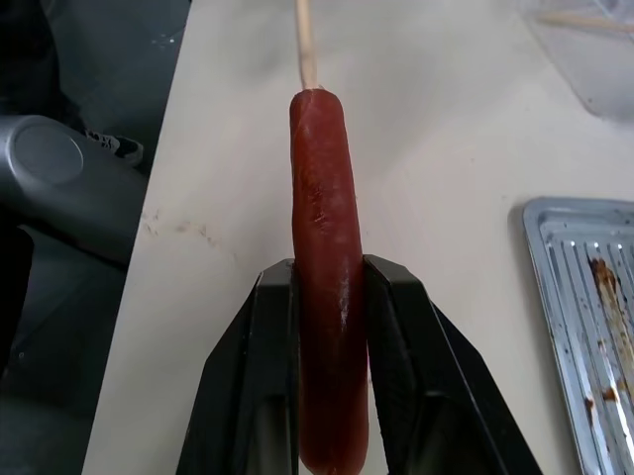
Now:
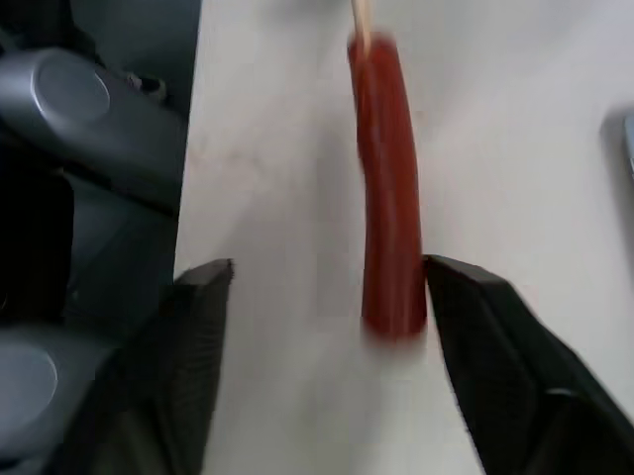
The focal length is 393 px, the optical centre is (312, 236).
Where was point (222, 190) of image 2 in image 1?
[171, 256]
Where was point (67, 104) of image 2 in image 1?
[40, 166]
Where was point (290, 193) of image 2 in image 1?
[233, 262]
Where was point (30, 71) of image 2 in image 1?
[7, 135]
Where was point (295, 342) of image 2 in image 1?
hidden
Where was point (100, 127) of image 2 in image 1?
[69, 188]
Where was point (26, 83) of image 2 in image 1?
[2, 145]
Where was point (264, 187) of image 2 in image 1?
[209, 255]
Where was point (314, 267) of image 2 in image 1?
hidden
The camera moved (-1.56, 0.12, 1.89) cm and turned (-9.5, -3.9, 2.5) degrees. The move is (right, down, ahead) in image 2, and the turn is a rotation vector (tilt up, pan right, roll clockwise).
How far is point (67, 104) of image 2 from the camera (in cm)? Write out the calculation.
In image 1: (40, 166)
Lens distortion: small
With the camera's turn undone = (40, 166) rotated by (9.5, 3.9, -2.5) degrees = (64, 112)
Disparity in y = 112 - 104 = 8 px, too small to triangulate
Estimated depth: about 29.9 cm
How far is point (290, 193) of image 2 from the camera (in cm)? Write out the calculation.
In image 1: (233, 262)
Lens distortion: small
With the camera's turn undone = (233, 262) rotated by (9.5, 3.9, -2.5) degrees = (260, 200)
Disparity in x = 260 - 290 = -30 px
Pixels from centre = 260 - 312 = -52 px
Depth = (focal length * move right - pixels from centre * move ahead) / disparity = (393 * (-1.56) - (-52) * 1.89) / (-30) = (-613.08 - (-98.28)) / (-30) = -514.8 / (-30) = 17.2 cm
